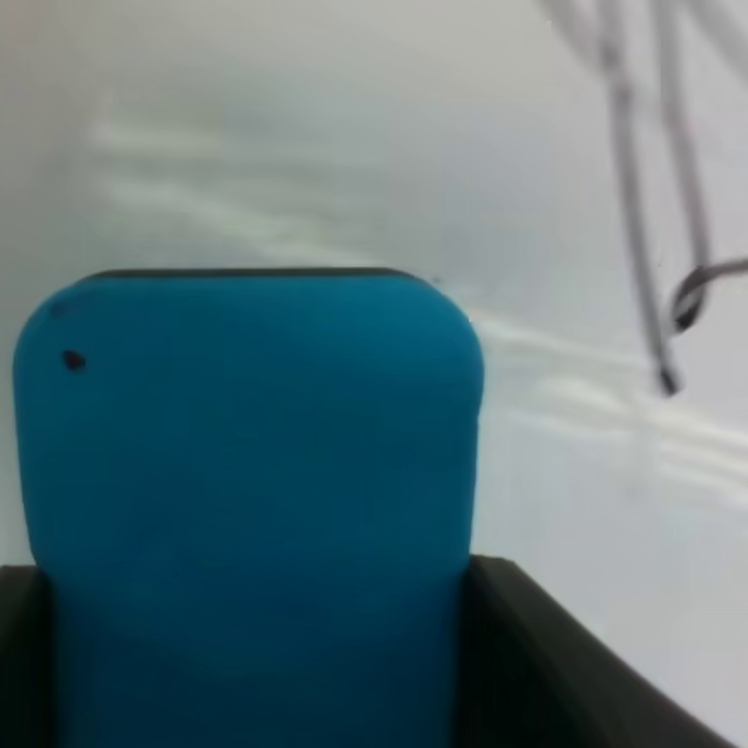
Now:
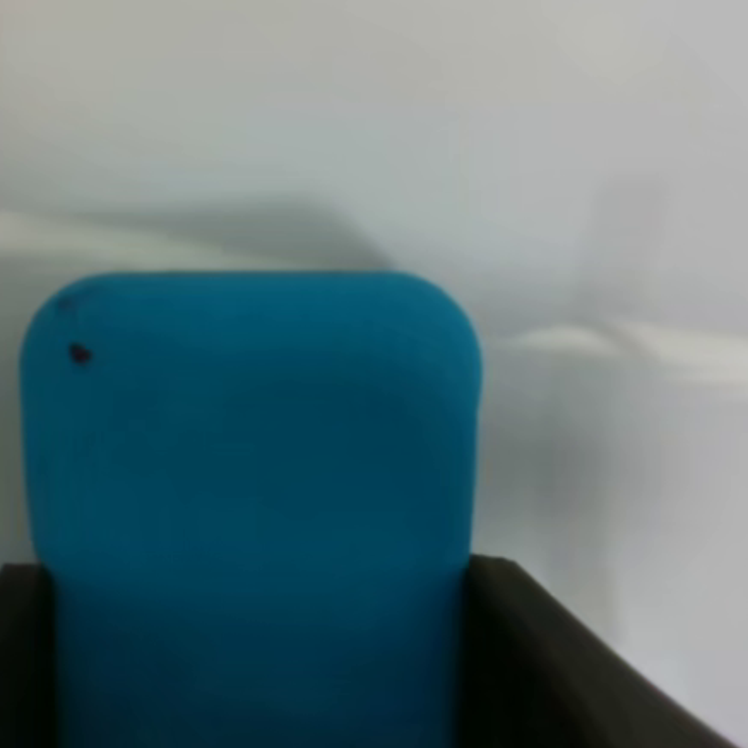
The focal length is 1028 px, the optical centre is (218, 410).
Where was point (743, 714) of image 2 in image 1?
out of view
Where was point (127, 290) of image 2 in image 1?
moved
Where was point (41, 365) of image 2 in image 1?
moved
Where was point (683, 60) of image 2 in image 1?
out of view
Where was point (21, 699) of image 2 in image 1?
on the gripper
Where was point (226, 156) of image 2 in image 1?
out of view
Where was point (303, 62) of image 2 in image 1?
out of view
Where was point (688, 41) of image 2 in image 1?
out of view
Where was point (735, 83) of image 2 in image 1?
out of view
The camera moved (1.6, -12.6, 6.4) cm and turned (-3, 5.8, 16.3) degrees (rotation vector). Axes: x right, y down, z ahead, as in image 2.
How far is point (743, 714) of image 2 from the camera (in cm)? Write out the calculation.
Match in image 1: out of view, so can't triangulate
Estimated depth ≈ 14.4 cm
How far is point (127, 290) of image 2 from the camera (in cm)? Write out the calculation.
Match in image 1: it moved, so can't triangulate
Estimated depth ≈ 11.0 cm
